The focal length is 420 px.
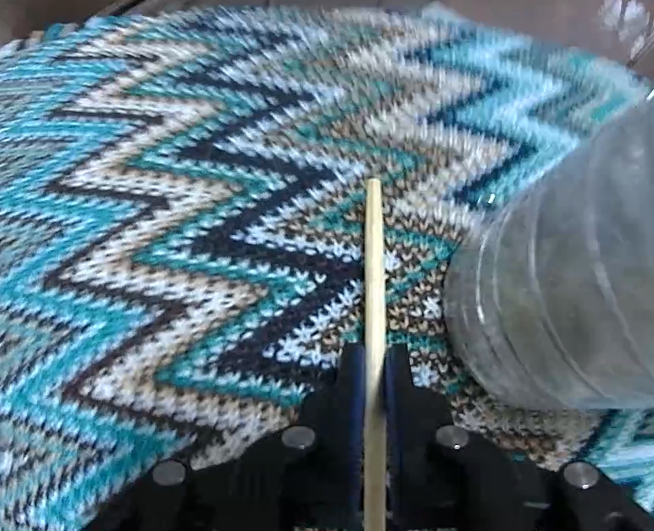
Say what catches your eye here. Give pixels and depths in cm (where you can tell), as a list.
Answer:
- zigzag knitted cloth (110, 230): 13.4 cm
- thin wooden chopstick (374, 264): 13.9 cm
- clear utensil holder (580, 305)

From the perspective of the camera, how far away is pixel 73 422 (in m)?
0.111

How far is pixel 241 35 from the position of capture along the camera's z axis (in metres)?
0.171

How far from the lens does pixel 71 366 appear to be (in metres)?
0.117

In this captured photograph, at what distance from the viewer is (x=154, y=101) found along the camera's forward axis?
0.504 ft

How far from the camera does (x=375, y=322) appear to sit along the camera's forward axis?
13.2 centimetres

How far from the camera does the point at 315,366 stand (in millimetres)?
129

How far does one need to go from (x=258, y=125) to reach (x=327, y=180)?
0.119ft

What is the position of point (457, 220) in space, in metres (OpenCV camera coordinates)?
(0.050, -0.017, 0.154)

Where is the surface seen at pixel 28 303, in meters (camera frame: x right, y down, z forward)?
(-0.106, 0.015, 0.120)

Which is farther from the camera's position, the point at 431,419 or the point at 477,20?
the point at 477,20

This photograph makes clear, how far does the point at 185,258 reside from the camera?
135mm

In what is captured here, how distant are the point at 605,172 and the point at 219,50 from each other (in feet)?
0.538

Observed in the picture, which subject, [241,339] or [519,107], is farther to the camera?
[519,107]

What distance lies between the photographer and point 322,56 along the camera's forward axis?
0.172 meters

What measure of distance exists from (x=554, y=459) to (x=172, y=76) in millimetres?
218

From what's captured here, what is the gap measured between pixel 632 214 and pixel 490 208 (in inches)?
4.05

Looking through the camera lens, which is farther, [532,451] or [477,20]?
[477,20]
